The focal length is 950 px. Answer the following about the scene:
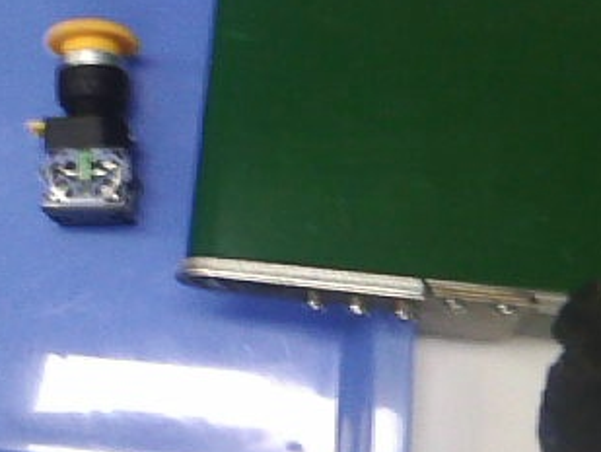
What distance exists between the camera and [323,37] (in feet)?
1.084

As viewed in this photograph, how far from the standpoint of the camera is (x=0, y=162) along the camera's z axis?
38.6 cm

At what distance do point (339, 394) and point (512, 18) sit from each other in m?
0.146

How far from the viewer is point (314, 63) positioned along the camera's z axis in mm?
328

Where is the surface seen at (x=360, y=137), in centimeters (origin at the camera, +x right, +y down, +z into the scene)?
(2.0, -3.0, 32.0)

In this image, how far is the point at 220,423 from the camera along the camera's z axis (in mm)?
355

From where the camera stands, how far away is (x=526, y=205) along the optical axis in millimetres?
312

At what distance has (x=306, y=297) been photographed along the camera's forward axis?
0.314 m

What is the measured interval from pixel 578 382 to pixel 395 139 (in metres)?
0.222

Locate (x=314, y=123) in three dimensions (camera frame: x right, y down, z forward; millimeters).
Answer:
(5, -34, 321)

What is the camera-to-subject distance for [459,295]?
30.4cm

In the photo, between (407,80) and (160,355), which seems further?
(160,355)

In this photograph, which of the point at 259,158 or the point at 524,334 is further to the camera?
the point at 524,334

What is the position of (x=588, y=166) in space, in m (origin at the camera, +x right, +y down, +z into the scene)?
(0.091, -0.019, 0.315)

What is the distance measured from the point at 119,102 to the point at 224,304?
89 millimetres

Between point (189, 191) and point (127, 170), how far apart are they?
0.110ft

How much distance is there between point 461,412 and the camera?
356mm

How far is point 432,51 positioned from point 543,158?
0.051 metres

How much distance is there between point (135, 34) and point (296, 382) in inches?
6.39

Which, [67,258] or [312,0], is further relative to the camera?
[67,258]

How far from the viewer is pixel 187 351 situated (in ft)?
1.188
